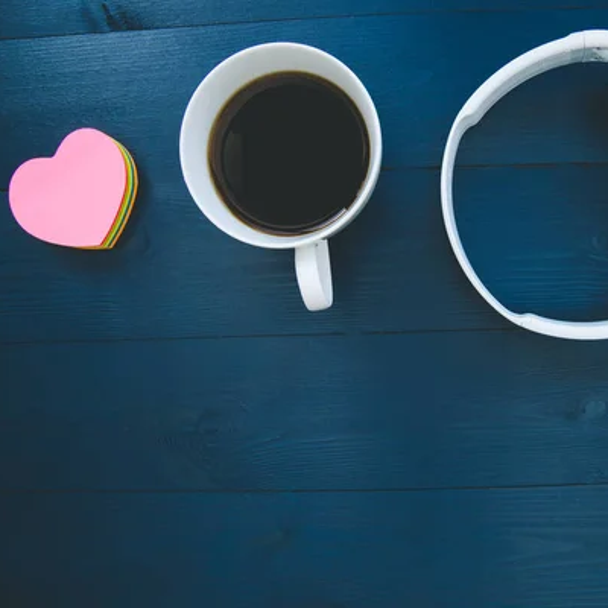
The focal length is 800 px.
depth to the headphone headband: 0.37 meters
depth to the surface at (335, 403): 0.44 meters
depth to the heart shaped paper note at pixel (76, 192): 0.42 meters
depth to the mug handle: 0.35 meters
